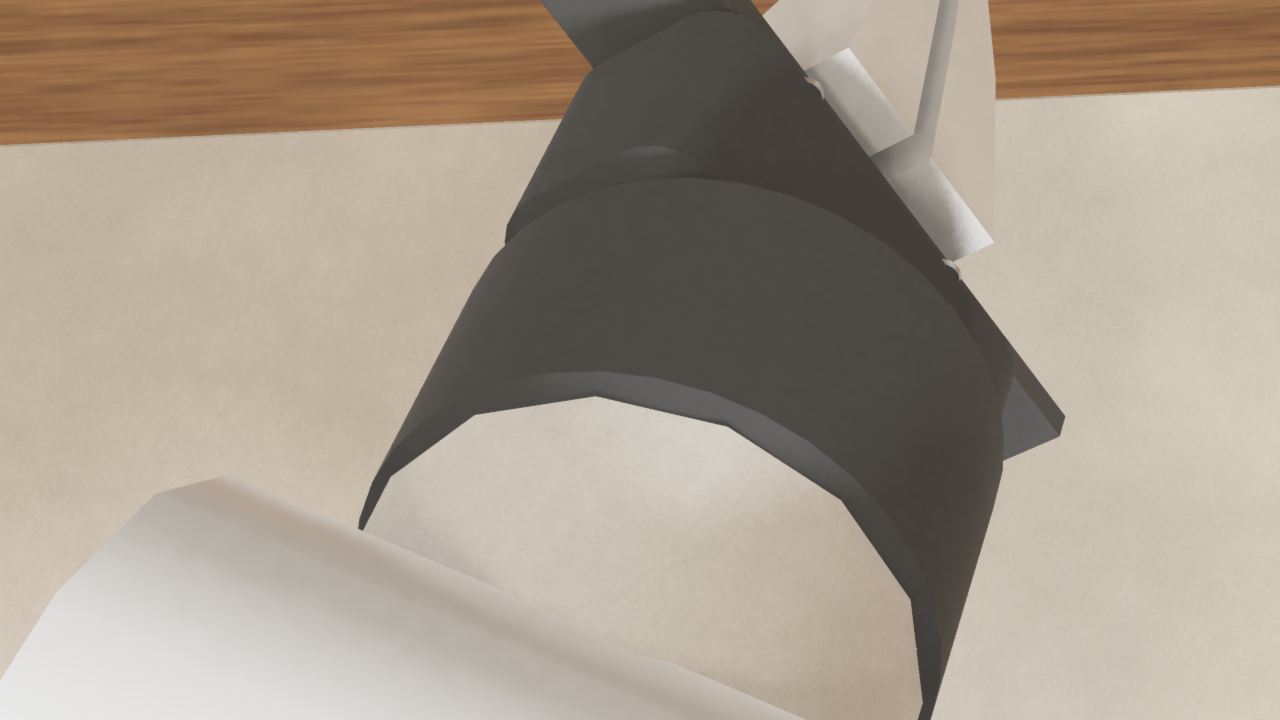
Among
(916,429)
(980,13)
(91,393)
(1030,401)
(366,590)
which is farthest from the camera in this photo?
(91,393)

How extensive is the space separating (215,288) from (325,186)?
0.032m

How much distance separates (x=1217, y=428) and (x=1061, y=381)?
0.031 meters

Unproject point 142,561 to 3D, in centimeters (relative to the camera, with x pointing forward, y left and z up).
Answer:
(36.9, 5.1, -2.1)

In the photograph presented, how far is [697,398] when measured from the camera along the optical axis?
1.370 ft

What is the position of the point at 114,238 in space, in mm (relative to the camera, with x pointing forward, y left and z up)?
(708, 103, 24)

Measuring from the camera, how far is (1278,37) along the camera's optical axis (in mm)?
1807

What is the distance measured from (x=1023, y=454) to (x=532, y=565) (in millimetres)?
301

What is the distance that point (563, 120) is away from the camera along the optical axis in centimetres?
48.9

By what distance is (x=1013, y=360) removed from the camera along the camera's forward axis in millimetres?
518

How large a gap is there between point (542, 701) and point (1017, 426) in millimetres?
173

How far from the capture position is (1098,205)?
714mm

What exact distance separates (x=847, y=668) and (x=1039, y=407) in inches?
4.76

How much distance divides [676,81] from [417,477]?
0.253 feet

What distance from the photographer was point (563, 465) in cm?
40.8

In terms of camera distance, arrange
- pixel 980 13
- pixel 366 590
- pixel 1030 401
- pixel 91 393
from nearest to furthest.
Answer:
pixel 366 590 < pixel 1030 401 < pixel 980 13 < pixel 91 393

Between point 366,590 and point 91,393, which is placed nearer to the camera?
point 366,590

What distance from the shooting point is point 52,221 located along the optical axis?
71.0 cm

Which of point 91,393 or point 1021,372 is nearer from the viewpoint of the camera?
point 1021,372

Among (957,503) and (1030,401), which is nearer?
(957,503)

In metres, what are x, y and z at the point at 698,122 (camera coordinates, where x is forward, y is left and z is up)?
(0.466, -0.008, 0.031)

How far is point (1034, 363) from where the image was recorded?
69.4 centimetres

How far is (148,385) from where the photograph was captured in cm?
68.9
